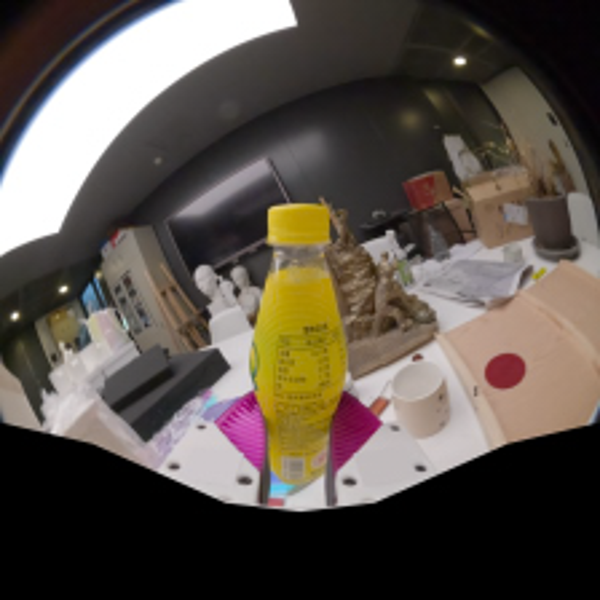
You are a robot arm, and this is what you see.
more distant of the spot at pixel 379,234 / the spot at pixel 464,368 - the spot at pixel 379,234
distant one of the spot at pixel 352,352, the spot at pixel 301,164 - the spot at pixel 301,164
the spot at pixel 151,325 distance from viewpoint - 2.6 meters
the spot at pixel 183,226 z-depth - 2.5 meters
